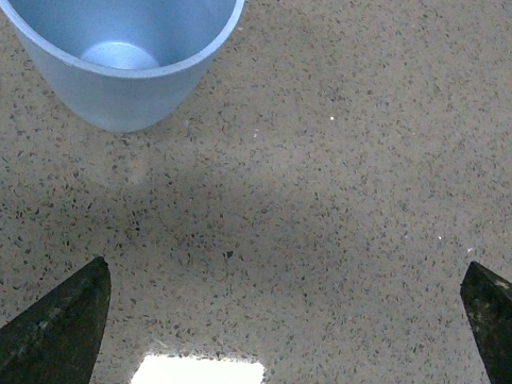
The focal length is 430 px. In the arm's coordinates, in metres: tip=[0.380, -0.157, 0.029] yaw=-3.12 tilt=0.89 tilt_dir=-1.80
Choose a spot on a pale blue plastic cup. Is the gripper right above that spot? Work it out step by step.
Pale blue plastic cup: pixel (118, 29)
Where the gripper would land: (182, 314)
Gap right in the picture ≈ -0.049 m
Gap up in the picture ≈ 0.140 m
Picture right, in the arm's axes = (cos(yaw), sin(yaw)) = (cos(-3.12), sin(-3.12)) = (-1.000, -0.022)
Picture up, in the arm's axes = (-sin(yaw), cos(yaw)) = (0.022, -1.000)
Move = gap right · picture right + gap up · picture up = -0.049 · (-1.000, -0.022) + 0.140 · (0.022, -1.000) = (0.052, -0.139) m
Target = tip + move = (0.380, -0.157) + (0.052, -0.139) = (0.432, -0.296) m
Length of the move = √(0.052² + (-0.139)²) = 0.148 m
Lined up (within 0.02 m)? 0.148 ≥ 0.02, so no
